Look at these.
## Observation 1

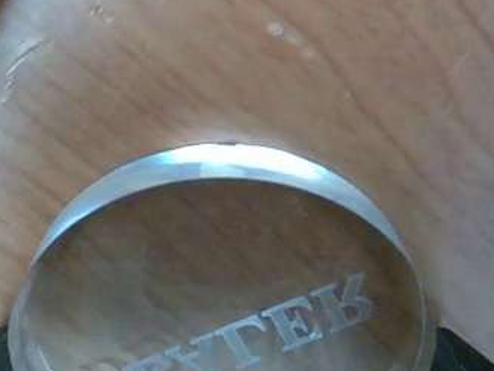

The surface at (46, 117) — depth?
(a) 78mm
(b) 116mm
(a)
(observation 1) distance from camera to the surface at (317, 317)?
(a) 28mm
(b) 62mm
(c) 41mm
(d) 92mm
(d)
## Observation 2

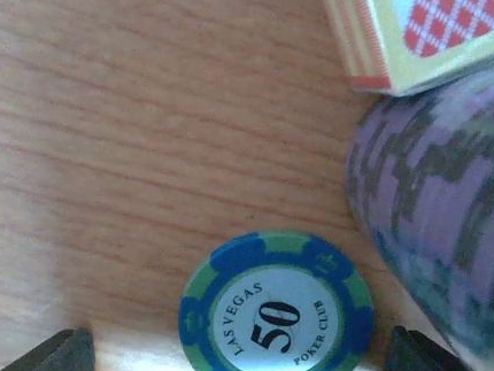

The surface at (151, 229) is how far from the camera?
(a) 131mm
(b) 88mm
(b)
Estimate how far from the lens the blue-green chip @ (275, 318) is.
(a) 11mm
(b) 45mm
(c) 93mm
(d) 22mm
(c)
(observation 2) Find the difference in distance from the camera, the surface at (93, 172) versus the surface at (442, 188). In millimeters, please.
30mm.
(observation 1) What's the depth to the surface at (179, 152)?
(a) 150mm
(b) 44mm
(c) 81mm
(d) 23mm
(c)
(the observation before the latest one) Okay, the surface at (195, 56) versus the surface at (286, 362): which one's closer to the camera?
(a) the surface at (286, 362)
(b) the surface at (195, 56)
(b)
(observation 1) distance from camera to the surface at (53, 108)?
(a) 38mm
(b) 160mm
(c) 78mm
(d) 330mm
(c)
